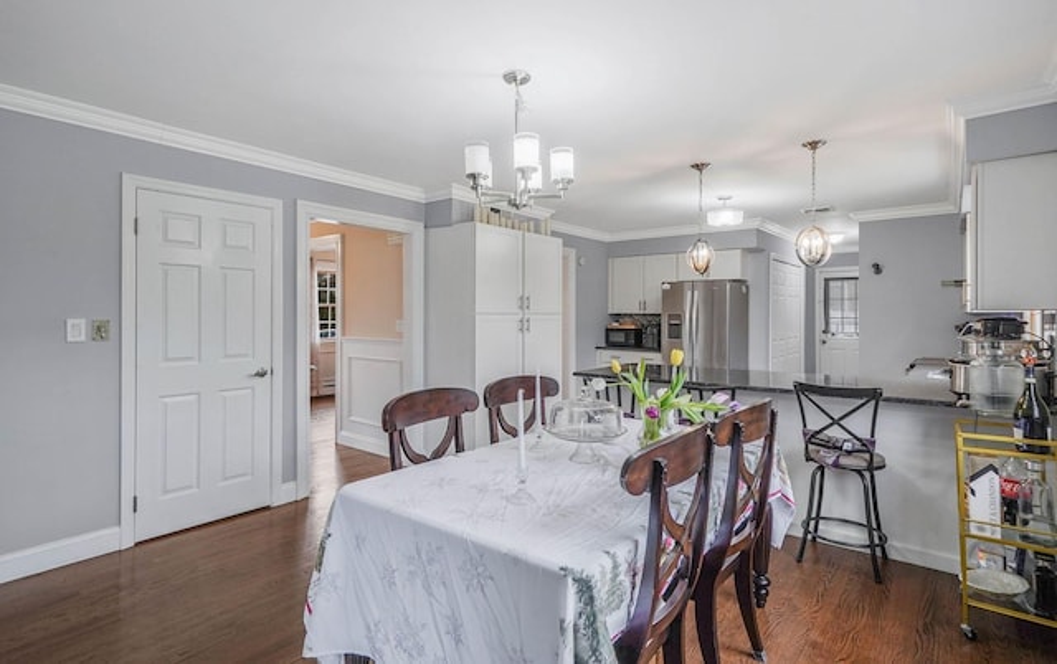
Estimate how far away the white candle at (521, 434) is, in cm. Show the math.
Opposite edges: (520, 388), (522, 480)
Physical size ≈ 29.2 cm
Size in pixels = √((522 − 520)² + (480 − 388)²) = 92 px
Focal length ≈ 550 px
Depth = focal length × physical size / size in pixels = 550 × 29.2 / 92 = 174.6 cm
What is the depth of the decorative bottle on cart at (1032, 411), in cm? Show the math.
Opposite edges: (1032, 358), (1032, 452)
Physical size ≈ 37.5 cm
Size in pixels = 452 − 358 = 94 px
Depth = focal length × physical size / size in pixels = 550 × 37.5 / 94 = 219.4 cm
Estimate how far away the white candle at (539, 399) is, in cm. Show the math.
Opposite edges: (536, 370), (540, 439)
Physical size ≈ 29.5 cm
Size in pixels = √((540 − 536)² + (439 − 370)²) = 69 px
Depth = focal length × physical size / size in pixels = 550 × 29.5 / 69 = 235.1 cm
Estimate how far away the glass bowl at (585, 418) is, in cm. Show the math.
Opposite edges: (547, 421), (622, 421)
Physical size ≈ 28.5 cm
Size in pixels = 622 − 547 = 75 px
Depth = focal length × physical size / size in pixels = 550 × 28.5 / 75 = 209.0 cm
